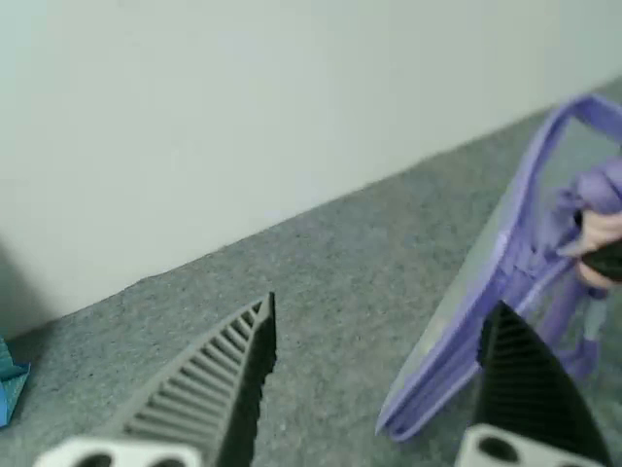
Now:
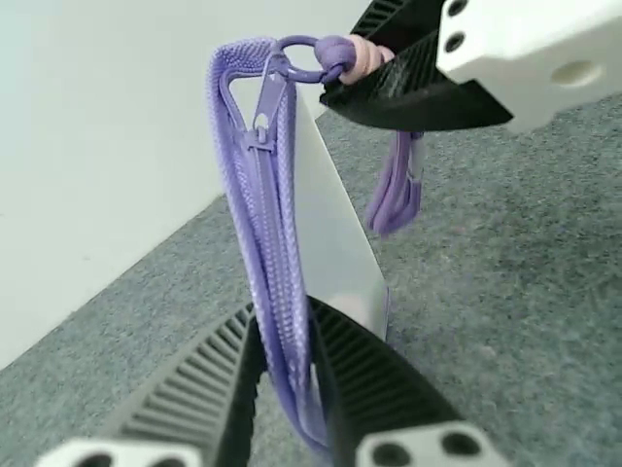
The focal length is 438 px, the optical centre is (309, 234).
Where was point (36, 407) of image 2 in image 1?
[182, 311]
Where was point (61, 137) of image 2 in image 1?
[261, 97]
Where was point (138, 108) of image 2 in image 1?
[329, 86]
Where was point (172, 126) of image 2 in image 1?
[351, 109]
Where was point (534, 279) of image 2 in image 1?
out of view
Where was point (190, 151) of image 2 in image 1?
[359, 135]
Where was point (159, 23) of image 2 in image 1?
[371, 14]
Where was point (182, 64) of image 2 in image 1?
[378, 55]
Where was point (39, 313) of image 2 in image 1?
[200, 238]
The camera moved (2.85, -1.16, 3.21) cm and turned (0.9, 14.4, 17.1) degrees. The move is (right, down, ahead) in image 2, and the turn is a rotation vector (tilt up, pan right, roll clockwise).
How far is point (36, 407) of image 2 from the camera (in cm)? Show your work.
Match in image 1: (182, 311)
Lens distortion: small
Without the rotation = (182, 311) rotated by (-0.9, -14.4, -17.1) degrees = (86, 382)
Shift in x = 86 − 36 = 50 px
Pixels from centre = 86 − 309 = -223 px
Depth = (focal length × move right − pixels from centre × move ahead) ÷ shift = (438 × 2.85 − (-223) × 3.21) ÷ 50 = (1248.3 − (-715.83)) ÷ 50 = 1964.13 ÷ 50 = 39.3 cm
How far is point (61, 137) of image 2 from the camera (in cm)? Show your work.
Match in image 1: (261, 97)
Lens distortion: small
Without the rotation = (261, 97) rotated by (-0.9, -14.4, -17.1) degrees = (105, 133)
Shift in x = 105 − 61 = 44 px
Pixels from centre = 105 − 309 = -204 px
Depth = (focal length × move right − pixels from centre × move ahead) ÷ shift = (438 × 2.85 − (-204) × 3.21) ÷ 44 = (1248.3 − (-654.84)) ÷ 44 = 1903.14 ÷ 44 = 43.3 cm
